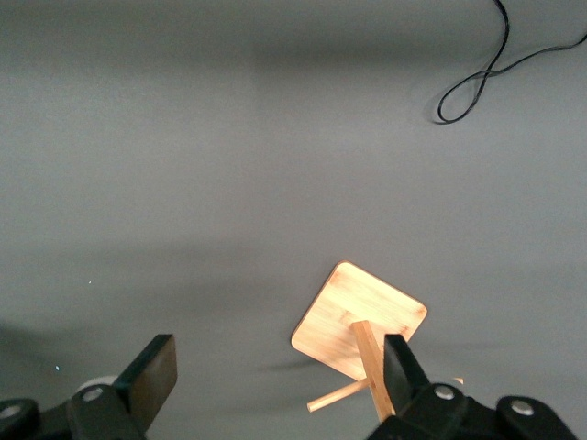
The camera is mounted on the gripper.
Tell me the distance from the viewpoint to the spot at (x=45, y=61).
Answer:
49.3 centimetres
Could you tell me how far apart the spot at (x=108, y=18) and the spot at (x=58, y=159) really are?
Answer:
21.3 centimetres
Could you work out the distance between the spot at (x=370, y=72) and the spot at (x=173, y=132)?
Answer:
29.4 centimetres
Determine whether the spot at (x=370, y=72) is located at a distance greater than 60 centimetres from the camera.
Answer:
Nope
What distance is the spot at (x=153, y=201) from the camera at?
Answer:
52.9 centimetres
How far is the spot at (x=176, y=104) from where the picture was taken?
Answer:
50.6 centimetres
distance from camera to the spot at (x=58, y=159)?
Answer:
51.7 centimetres
Let me know the depth of the spot at (x=108, y=18).
Answer:
48.5 centimetres
